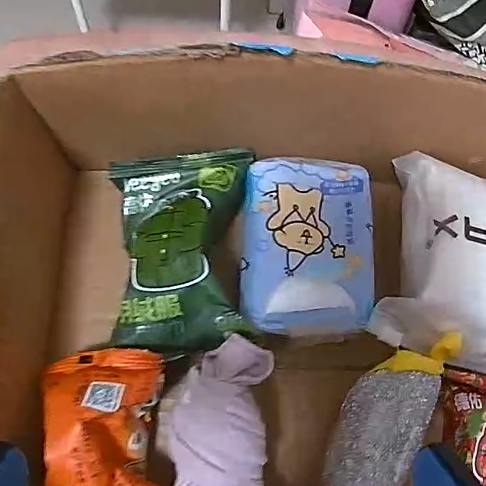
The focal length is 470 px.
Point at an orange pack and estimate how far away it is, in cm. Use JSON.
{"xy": [92, 431], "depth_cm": 20.8}
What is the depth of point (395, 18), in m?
0.742
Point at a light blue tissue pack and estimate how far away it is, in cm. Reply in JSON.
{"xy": [304, 244], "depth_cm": 24.6}
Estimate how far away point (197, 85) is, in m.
0.204
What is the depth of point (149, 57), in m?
0.187
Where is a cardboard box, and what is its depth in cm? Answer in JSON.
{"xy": [13, 244], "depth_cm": 22.0}
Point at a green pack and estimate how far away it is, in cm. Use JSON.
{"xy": [175, 244], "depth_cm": 22.8}
